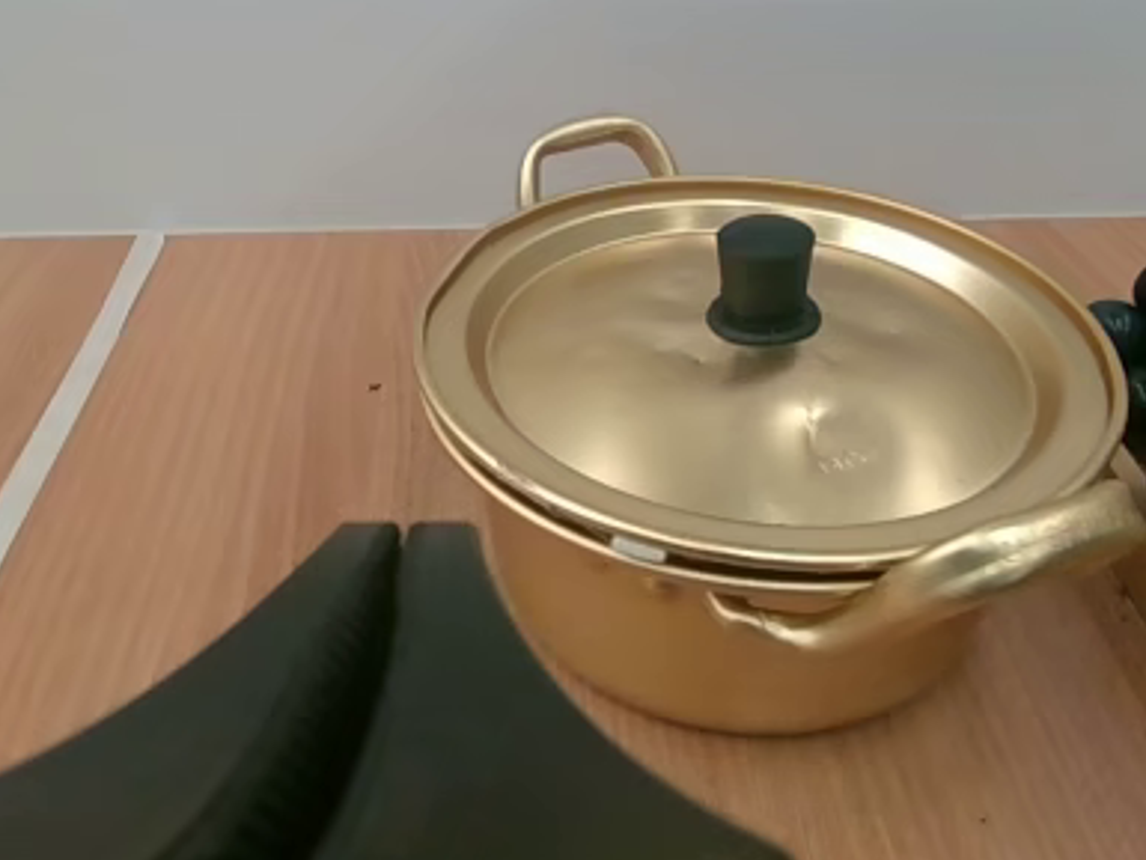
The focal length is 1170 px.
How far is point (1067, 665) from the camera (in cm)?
28.9
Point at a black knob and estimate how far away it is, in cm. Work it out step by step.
Pixel: (760, 278)
Edges: (763, 215), (763, 346)
Size in pixels = 346 - 215 = 131 px
Actual size ~ 3.2 cm
Distance from the camera = focal length * actual size / size in pixels = 1170 * 3.2 / 131 = 28.6 cm
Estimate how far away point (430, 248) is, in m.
0.483
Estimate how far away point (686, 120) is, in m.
0.475
